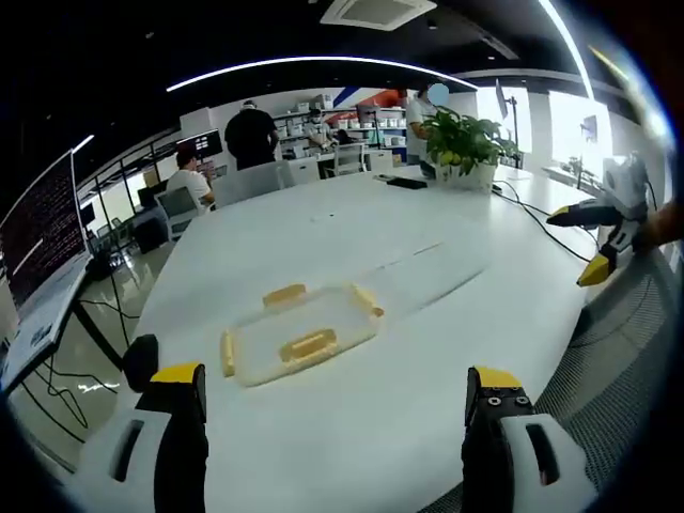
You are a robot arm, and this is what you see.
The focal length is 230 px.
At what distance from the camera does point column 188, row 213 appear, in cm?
183.2 centimeters
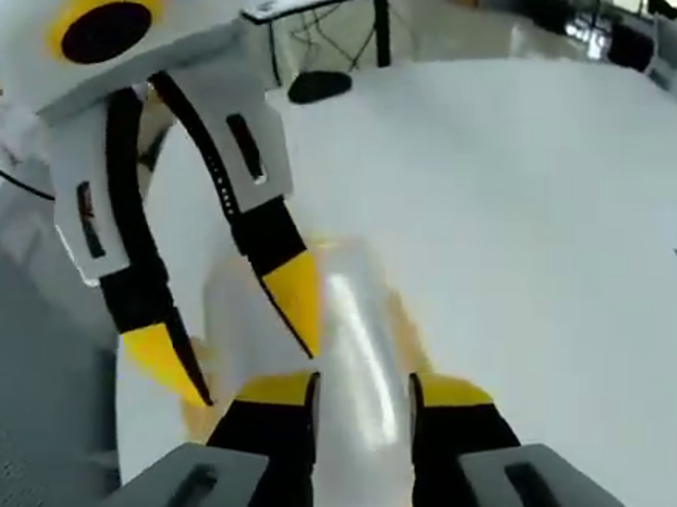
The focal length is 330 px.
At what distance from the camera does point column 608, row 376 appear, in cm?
17.5 centimeters
